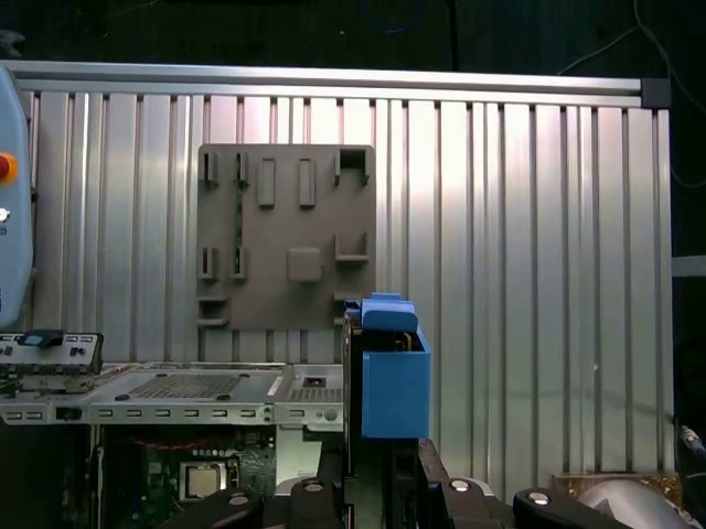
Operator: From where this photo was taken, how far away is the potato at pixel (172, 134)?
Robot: I don't see the potato anywhere in the frame.
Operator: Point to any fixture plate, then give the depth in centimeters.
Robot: (287, 237), 50.6 cm
